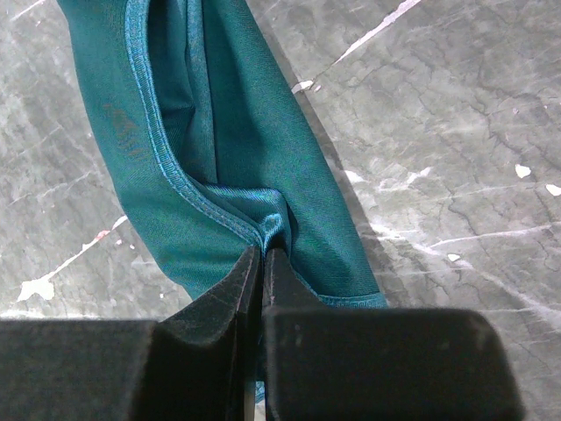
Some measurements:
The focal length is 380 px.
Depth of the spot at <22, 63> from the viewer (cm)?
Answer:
~21.8 centimeters
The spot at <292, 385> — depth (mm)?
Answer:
~30 millimeters
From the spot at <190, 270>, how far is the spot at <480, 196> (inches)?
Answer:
~4.5 inches
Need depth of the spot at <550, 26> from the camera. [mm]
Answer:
~117 millimeters
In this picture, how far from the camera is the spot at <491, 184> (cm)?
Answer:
~12.6 centimeters
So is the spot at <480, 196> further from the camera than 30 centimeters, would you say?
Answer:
No
